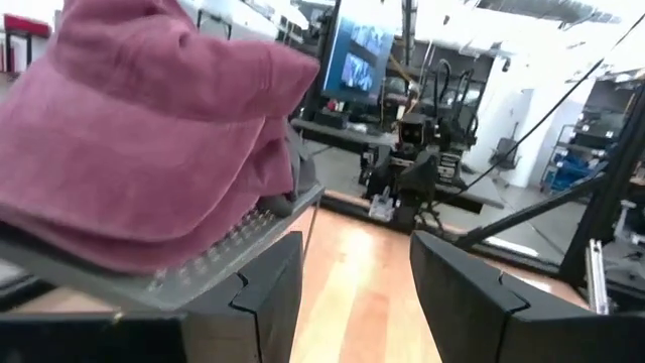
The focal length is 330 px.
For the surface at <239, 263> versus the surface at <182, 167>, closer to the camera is the surface at <182, 167>.
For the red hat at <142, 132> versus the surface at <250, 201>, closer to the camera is the red hat at <142, 132>.
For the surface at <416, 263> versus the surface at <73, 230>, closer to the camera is the surface at <416, 263>.
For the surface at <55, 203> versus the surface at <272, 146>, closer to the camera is the surface at <55, 203>.
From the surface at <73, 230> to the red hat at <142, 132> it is 0.06 metres.
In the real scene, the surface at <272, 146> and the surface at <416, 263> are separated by 0.20 metres, point to point.
